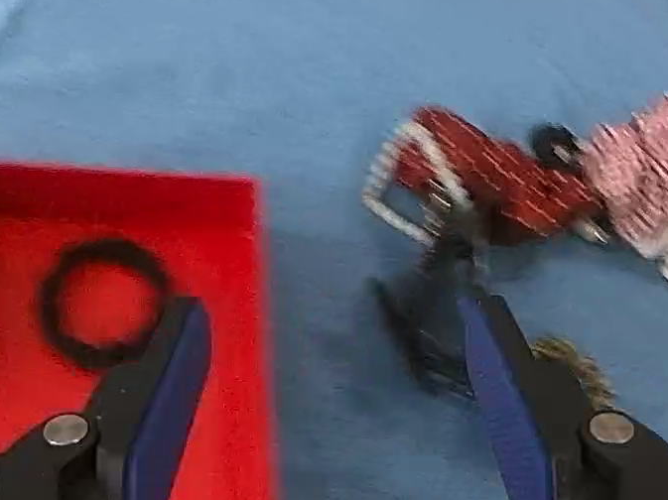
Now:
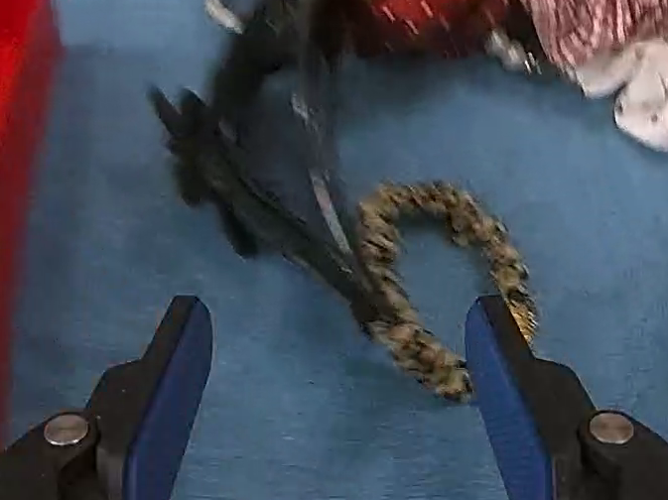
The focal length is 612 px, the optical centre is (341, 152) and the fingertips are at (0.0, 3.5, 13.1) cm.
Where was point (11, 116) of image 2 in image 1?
[249, 306]
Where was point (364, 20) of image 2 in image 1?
[505, 224]
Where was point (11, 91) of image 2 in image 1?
[247, 286]
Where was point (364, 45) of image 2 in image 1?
[496, 236]
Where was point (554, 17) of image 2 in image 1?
[626, 208]
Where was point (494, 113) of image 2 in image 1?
[579, 276]
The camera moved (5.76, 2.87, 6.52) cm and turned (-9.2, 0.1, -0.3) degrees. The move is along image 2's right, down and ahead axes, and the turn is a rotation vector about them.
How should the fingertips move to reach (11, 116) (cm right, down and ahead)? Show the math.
Match in image 1: (249, 306)
Lens distortion: too large to triangulate
Estimated depth ≈ 14.3 cm
Right of the camera ≈ -8.6 cm
Down from the camera ≈ -0.9 cm
Offset = (right, down, depth) − fingertips = (-8.6, -0.9, 14.3) − (0.0, 3.5, 13.1) = (-8.6, -4.4, 1.2) cm
Would closing now pinch that exact spot? no
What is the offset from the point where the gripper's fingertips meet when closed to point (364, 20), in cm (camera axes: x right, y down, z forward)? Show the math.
Match in image 1: (505, 224)
Lens distortion: small
With the camera's turn undone = (505, 224) rotated by (9.2, -0.1, 0.3) degrees = (503, 126)
Shift in x = 503 − 364 = 139 px
Pixels from centre = 503 − 341 = 162 px
Depth = (focal length × move right − pixels from centre × move ahead) / shift = (612 × 5.76 − 162 × 6.52) / 139 = (3525.12 − 1056.24) / 139 = 2468.88 / 139 = 17.8 cm
Right of the camera = (x − centre x) × depth / focal length = (364 − 341) × 17.8 / 612 = 0.7 cm
Down from the camera = (y − centre y) × depth / focal length = (20 − 152) × 17.8 / 612 = -3.8 cm
Offset = (right, down, depth) − fingertips = (0.7, -3.8, 17.8) − (0.0, 3.5, 13.1) = (0.7, -7.3, 4.7) cm
Would closing now pinch that exact spot? no
